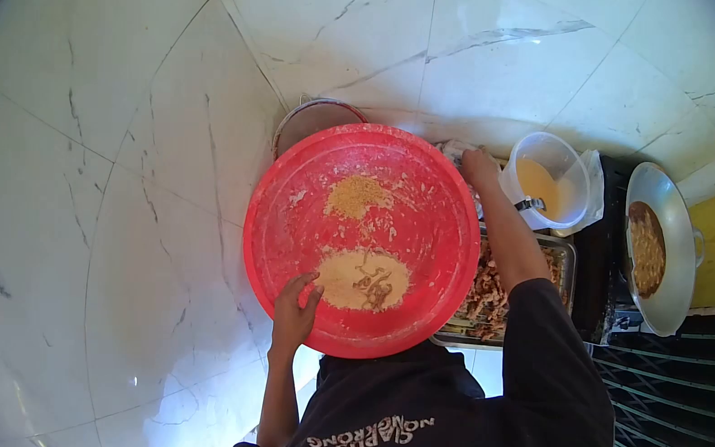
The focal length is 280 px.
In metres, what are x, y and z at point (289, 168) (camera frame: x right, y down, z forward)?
(-0.141, -0.114, 0.562)

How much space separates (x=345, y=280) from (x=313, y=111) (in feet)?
1.309

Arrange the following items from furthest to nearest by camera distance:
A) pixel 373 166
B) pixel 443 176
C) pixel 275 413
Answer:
pixel 373 166 > pixel 443 176 > pixel 275 413

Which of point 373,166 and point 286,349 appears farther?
point 373,166

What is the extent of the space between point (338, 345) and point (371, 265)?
21.4cm

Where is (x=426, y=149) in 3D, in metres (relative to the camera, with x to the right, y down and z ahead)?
(0.133, -0.143, 0.509)

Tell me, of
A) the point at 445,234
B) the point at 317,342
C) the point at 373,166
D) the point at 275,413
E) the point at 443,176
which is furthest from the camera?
the point at 373,166

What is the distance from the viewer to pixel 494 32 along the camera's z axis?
0.305m

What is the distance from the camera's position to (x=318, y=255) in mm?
654

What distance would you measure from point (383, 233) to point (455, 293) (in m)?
0.239

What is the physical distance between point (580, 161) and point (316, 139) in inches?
22.90

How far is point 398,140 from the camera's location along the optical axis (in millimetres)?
530

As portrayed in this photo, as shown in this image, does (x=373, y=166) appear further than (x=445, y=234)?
Yes

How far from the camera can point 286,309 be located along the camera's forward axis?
0.409 m

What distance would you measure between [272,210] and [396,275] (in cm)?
30.9

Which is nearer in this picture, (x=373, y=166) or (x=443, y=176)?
(x=443, y=176)

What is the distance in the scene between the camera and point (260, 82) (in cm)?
47.6

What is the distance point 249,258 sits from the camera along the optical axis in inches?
19.67

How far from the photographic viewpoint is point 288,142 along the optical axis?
653 mm

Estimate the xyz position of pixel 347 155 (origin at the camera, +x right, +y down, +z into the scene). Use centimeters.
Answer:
(-2.2, -15.1, 60.8)

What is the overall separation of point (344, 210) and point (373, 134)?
206 mm

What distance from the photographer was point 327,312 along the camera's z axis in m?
0.597

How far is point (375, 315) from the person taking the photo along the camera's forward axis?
23.05 inches
